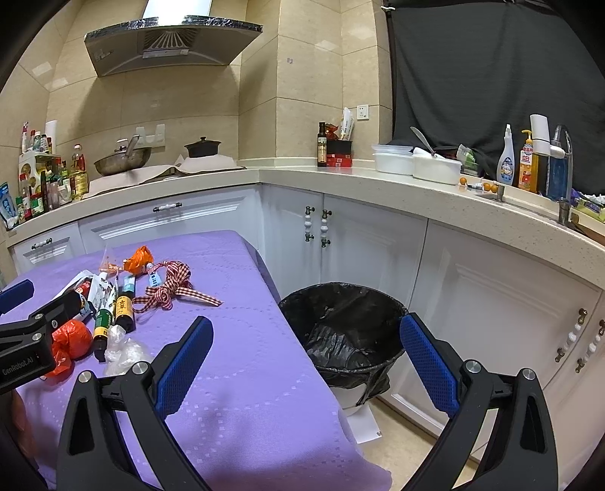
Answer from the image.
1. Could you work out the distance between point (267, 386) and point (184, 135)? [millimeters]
roughly 1470 mm
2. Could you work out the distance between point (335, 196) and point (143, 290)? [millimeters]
roughly 544 mm
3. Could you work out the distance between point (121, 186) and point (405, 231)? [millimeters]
roughly 1021 mm
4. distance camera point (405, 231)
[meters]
I'd estimate 0.504 m.
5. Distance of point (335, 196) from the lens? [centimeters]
Roughly 65.6 cm from the viewpoint.
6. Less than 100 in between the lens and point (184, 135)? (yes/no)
Yes.
